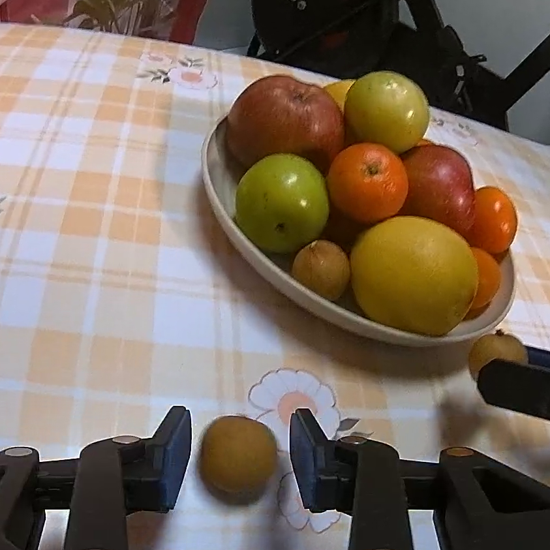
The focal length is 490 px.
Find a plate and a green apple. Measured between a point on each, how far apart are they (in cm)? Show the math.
Plate: pixel (275, 272), depth ≈ 20.4 cm
Green apple: pixel (282, 196), depth ≈ 21.4 cm
Offset in the image plane ≈ 3.5 cm
Depth offset = 21.4 − 20.4 = 1.0 cm
Straight-line distance = √(offset in the image plane² + depth offset²) = √(3.5² + 1.0²) = 3.6 cm
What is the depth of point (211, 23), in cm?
135.4
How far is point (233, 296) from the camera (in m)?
0.225
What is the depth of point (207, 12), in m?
1.313
